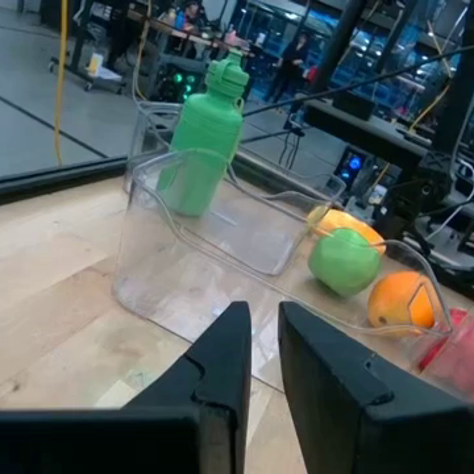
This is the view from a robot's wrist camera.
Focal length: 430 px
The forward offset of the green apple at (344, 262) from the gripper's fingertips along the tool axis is 34.6 centimetres.
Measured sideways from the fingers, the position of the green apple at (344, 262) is 12.4 centimetres to the right.
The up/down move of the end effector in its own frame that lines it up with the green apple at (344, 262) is 13.0 centimetres down.
